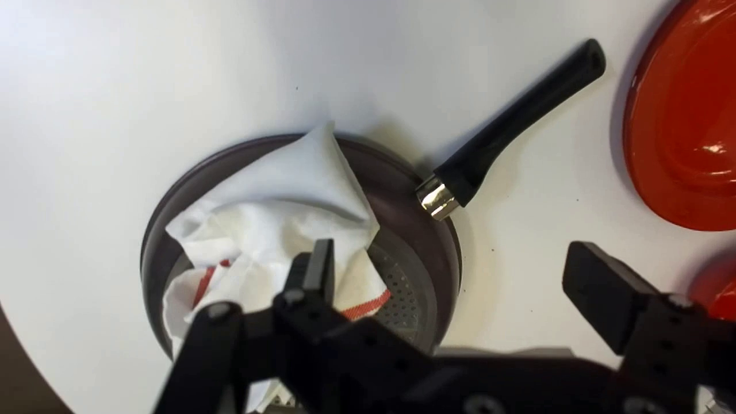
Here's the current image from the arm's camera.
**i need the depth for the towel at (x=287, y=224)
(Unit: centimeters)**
The depth is 28.2 cm.

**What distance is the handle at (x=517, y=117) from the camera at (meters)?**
The camera is 0.350 m from the handle at (x=517, y=117).

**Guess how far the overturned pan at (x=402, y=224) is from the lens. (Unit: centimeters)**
It's 33.7 cm away.

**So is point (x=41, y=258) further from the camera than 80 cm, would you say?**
No.

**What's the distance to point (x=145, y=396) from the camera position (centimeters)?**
Looks like 46.3 cm.

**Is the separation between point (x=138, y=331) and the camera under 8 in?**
No.

